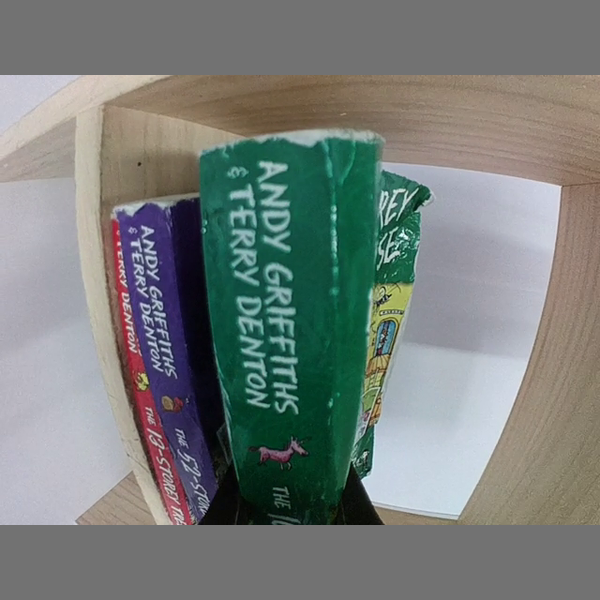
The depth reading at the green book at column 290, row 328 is 5.2 centimeters.
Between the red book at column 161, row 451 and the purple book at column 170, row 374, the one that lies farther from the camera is the red book.
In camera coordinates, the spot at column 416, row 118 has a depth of 9.1 centimeters.
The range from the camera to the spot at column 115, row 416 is 10.9 centimeters.
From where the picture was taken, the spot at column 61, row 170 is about 18.7 centimeters away.
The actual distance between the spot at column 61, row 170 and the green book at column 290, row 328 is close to 24.4 centimeters.
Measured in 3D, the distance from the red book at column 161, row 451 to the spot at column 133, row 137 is 10.8 centimeters.
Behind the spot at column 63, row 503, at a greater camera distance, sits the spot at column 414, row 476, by 25.3 centimeters.
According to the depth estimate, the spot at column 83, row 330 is 29.0 centimeters from the camera.
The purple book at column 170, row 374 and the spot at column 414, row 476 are 58.8 centimeters apart.
